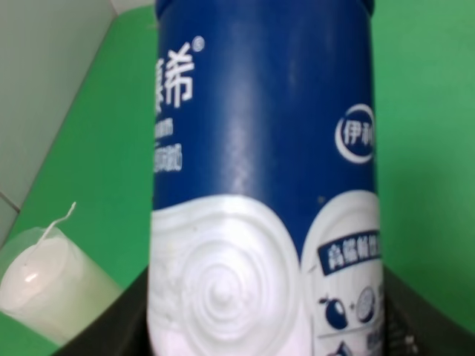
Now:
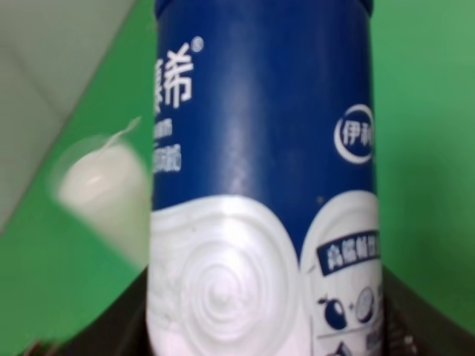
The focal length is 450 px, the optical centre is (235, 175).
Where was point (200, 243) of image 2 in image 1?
moved
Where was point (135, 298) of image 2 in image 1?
on the gripper
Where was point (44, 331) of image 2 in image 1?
out of view
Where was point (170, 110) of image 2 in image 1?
on the gripper
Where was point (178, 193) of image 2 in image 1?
on the gripper
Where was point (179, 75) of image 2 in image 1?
moved
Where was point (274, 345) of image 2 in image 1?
moved
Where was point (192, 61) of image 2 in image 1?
moved
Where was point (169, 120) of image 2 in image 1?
on the gripper
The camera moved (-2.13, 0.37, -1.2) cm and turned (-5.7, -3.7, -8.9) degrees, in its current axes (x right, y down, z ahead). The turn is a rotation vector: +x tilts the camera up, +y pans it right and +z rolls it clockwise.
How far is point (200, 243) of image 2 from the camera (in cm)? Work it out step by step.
Same point in image 1: it moved, so can't triangulate
Estimated depth ~ 7.7 cm
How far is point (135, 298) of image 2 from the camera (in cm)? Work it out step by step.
Same point in image 1: it moves with the camera, so can't triangulate
Estimated depth ~ 8.8 cm
